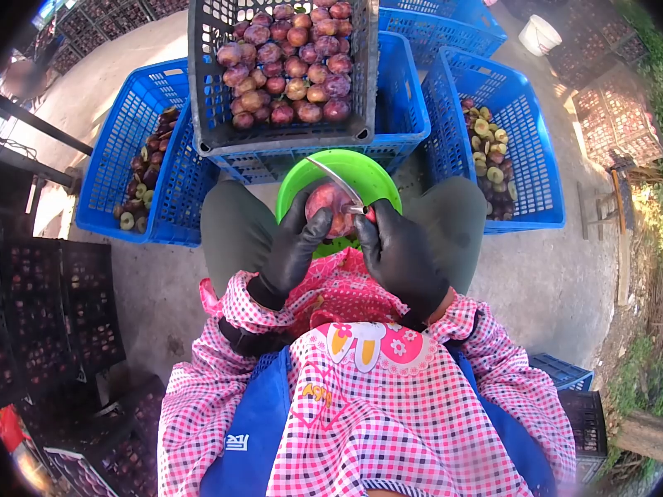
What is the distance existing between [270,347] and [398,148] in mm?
510

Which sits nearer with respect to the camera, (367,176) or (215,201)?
(215,201)

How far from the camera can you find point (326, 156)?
54.2 cm

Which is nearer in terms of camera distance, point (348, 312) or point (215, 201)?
point (348, 312)

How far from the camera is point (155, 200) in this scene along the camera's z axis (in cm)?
48.0

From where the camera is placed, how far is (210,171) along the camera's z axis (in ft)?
2.413

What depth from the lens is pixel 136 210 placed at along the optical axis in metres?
0.669

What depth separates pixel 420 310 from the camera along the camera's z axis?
288 mm

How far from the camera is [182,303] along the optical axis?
76.1 centimetres

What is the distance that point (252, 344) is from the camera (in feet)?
1.023

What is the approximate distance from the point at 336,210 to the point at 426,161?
594 millimetres

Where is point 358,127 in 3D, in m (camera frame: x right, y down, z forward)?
(0.049, -0.233, 0.448)

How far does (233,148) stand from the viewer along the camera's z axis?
44.3 centimetres

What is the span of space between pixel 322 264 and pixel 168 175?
44.9 centimetres

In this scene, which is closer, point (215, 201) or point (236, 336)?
point (236, 336)

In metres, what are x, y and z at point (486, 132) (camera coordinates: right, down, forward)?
(0.527, -0.408, 0.691)

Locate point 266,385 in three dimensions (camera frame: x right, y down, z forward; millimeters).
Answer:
(-67, 138, 226)

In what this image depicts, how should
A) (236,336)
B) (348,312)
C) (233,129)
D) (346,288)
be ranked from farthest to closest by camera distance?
(233,129) → (346,288) → (348,312) → (236,336)

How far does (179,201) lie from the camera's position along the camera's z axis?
589 mm

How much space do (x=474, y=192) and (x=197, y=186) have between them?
71.7 centimetres

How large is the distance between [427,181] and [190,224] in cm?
74.5

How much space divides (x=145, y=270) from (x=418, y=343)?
0.943m

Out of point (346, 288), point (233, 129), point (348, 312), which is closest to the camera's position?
point (348, 312)
